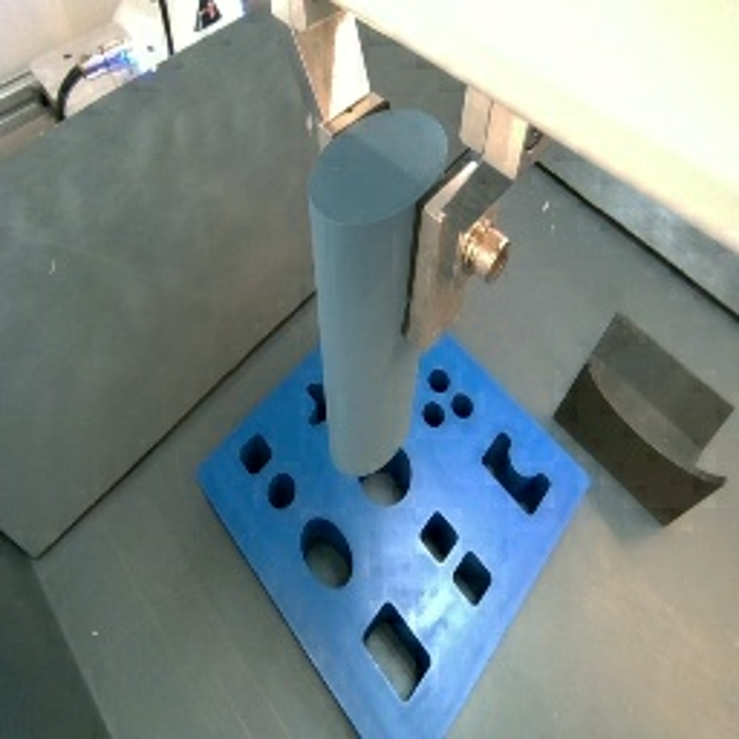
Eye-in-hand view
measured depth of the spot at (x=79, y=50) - 68.3 cm
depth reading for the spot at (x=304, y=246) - 48.3 cm
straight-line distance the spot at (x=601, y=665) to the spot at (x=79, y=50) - 88.7 cm
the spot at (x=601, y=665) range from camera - 35.4 cm
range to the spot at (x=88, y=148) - 35.3 cm
